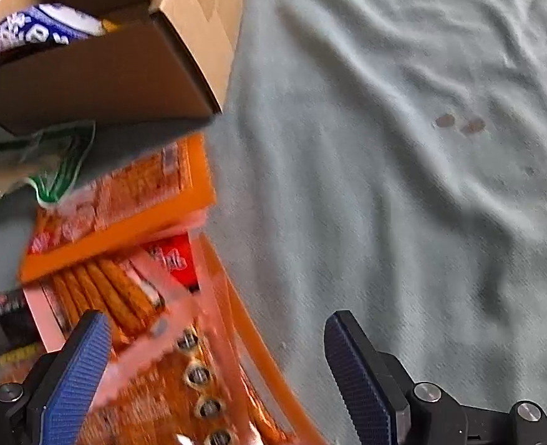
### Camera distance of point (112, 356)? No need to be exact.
14 cm.

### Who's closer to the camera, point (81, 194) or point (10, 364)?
Point (10, 364).

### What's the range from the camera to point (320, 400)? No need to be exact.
15 cm.

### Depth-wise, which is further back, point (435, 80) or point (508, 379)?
Point (435, 80).

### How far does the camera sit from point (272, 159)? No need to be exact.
20 cm.

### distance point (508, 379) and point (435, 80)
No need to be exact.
15 cm.

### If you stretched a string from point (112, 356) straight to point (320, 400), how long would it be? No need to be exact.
9 cm.

